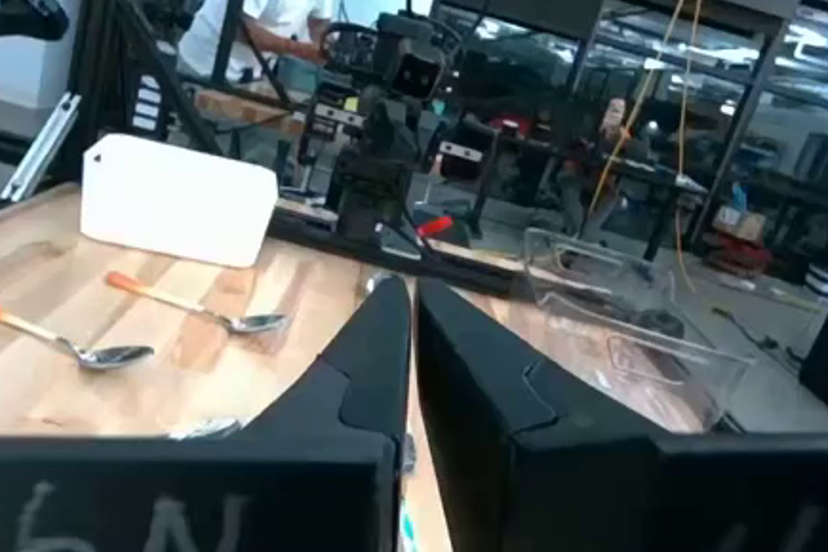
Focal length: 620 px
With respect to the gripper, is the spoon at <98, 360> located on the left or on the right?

Left.

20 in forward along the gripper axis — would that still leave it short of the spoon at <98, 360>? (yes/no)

No.

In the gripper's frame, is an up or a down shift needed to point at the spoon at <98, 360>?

Down.

